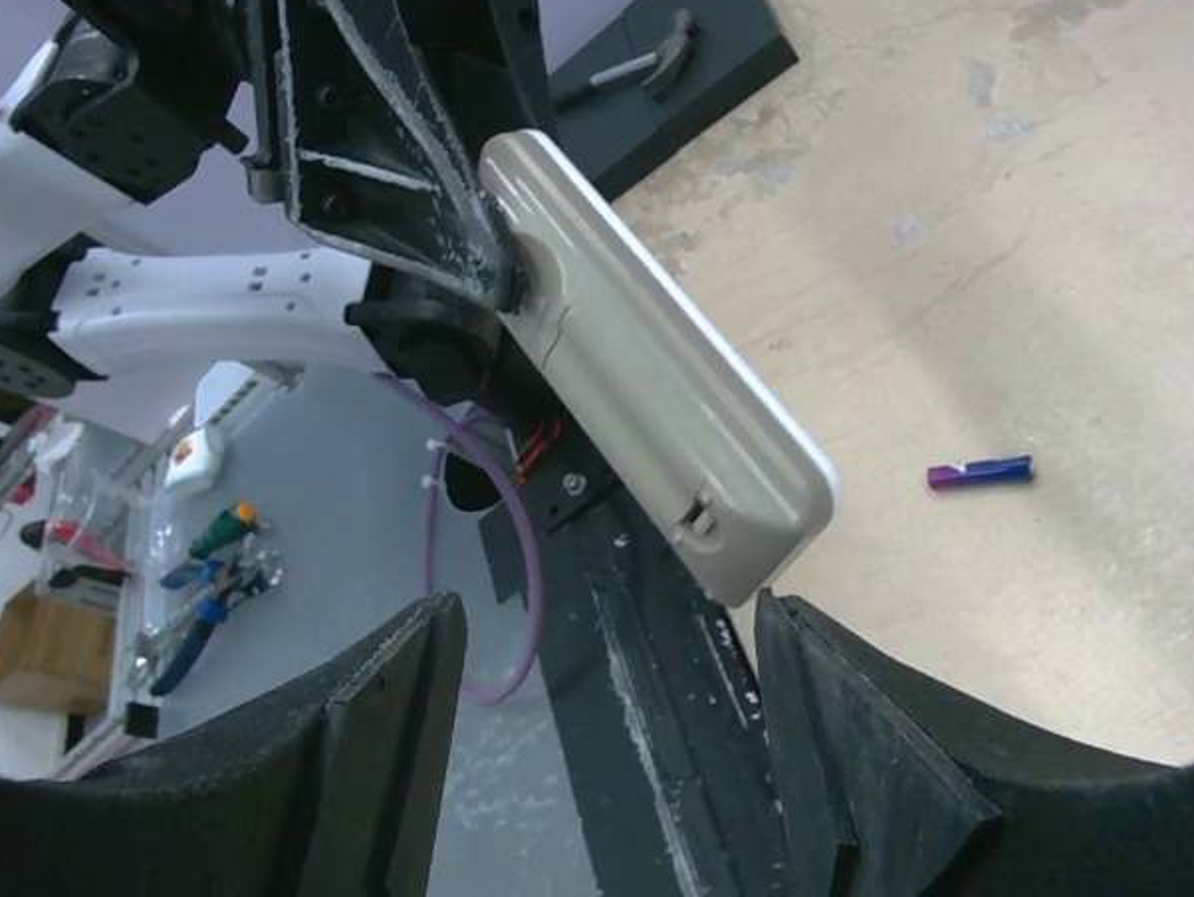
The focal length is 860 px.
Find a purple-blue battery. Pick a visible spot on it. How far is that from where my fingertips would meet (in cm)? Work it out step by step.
Where the fingertips would meet: at (609, 585), depth ≈ 14.8 cm
Purple-blue battery: at (1010, 469), depth ≈ 35.8 cm
Ahead = object depth − fingertip depth = 35.8 − 14.8 = 21.0 cm
Right of the fingertips ≈ 16.4 cm
Down from the fingertips ≈ -1.1 cm
Distance = √(ahead² + right² + down²) = √(21.0² + 16.4² + (-1.1)²) = 26.7 cm
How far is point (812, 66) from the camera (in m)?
0.545
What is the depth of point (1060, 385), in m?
0.367
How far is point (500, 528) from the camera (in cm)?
54.4
